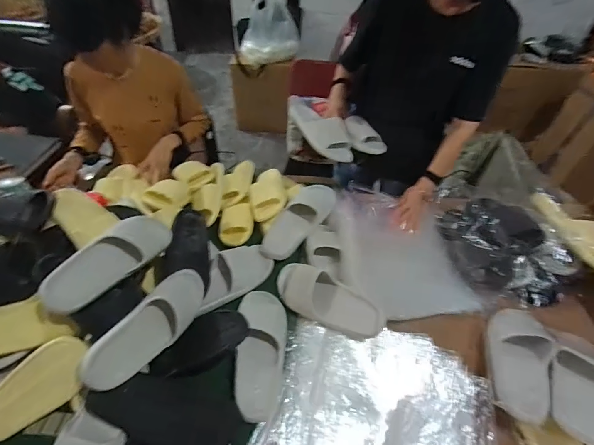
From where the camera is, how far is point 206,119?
3.896 ft

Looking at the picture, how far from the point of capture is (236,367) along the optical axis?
25.57 inches

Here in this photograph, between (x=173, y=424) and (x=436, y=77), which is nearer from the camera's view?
(x=173, y=424)

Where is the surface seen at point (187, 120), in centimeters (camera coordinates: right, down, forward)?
(-38.5, -36.0, 112.0)

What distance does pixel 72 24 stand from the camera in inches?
31.22

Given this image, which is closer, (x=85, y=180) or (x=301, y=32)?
(x=85, y=180)

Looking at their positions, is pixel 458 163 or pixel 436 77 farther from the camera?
pixel 458 163

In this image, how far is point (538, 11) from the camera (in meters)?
1.818

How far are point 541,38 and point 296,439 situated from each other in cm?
237.4

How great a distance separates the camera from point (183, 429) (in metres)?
0.582

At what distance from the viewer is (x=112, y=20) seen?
32.28 inches

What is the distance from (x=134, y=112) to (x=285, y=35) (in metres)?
1.346

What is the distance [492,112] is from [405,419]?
2.002 m

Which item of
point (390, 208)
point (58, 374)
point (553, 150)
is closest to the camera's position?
point (58, 374)

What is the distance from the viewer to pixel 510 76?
186.2 cm

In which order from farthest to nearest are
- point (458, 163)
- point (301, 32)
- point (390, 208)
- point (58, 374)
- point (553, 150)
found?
1. point (301, 32)
2. point (553, 150)
3. point (458, 163)
4. point (390, 208)
5. point (58, 374)

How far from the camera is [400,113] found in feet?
3.434

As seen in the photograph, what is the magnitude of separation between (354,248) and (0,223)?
0.803 meters

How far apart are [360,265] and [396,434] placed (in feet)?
1.110

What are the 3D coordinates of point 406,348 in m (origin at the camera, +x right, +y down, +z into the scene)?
(0.234, 0.270, 0.676)

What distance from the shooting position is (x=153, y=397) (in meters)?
0.586

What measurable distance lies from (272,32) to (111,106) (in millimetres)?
1307

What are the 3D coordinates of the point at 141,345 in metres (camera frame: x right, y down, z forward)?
(-0.289, 0.228, 0.589)
